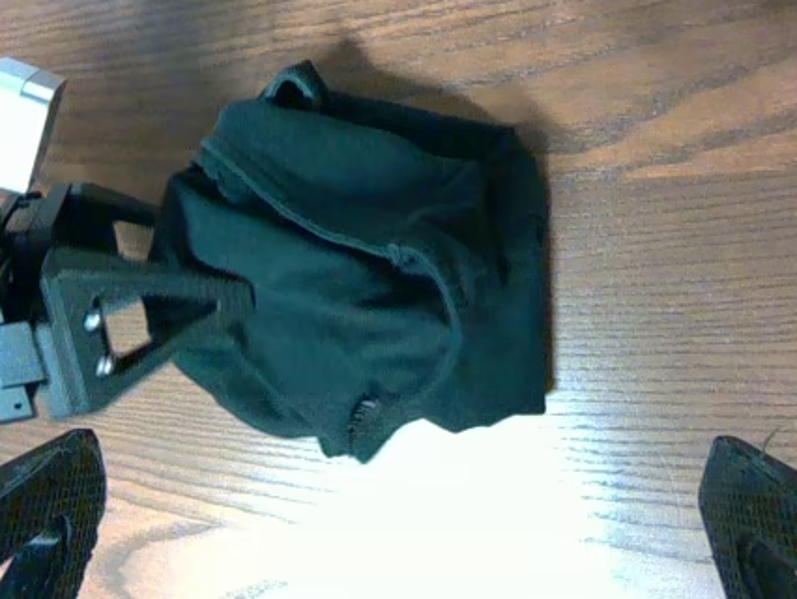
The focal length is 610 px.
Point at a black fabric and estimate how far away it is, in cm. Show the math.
Location: (352, 199)
Endpoints: (163, 209), (542, 331)
Size in the image = √((542 − 163)² + (331 − 209)²) = 398 px
True size ≈ 17.2 cm
Depth = focal length × true size / size in the image = 610 × 17.2 / 398 = 26.4 cm
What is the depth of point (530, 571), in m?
0.283
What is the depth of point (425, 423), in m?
0.297
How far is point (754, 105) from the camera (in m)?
0.240
